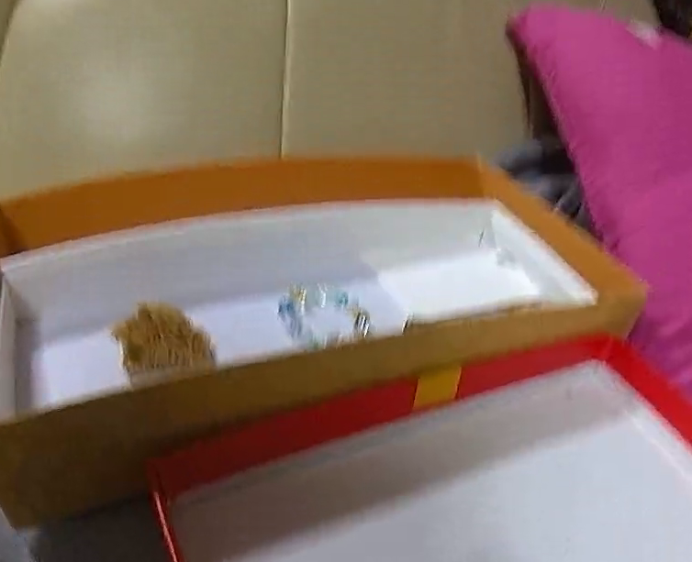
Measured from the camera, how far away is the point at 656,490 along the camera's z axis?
23.4 centimetres

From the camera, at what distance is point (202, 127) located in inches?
15.57

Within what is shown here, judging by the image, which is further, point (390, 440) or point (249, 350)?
point (249, 350)

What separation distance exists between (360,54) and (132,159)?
19.4 cm

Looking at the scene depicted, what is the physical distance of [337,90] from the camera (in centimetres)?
43.3

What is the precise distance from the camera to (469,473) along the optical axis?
0.768 feet

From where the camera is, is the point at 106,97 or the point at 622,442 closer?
the point at 622,442

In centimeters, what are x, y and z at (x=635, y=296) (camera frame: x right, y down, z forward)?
(16.8, 0.3, 30.1)

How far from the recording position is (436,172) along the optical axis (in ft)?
1.398

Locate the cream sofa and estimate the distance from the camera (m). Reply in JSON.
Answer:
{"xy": [160, 52], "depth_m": 0.391}

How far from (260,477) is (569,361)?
0.600 ft

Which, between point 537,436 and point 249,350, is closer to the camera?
point 537,436

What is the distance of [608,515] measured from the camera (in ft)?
0.716

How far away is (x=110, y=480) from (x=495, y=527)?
15.9 centimetres

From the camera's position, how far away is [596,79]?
15.76 inches

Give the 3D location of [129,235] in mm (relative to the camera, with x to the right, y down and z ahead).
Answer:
(-121, -31, 302)

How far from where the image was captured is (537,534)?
0.680 ft

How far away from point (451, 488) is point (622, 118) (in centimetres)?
30.9
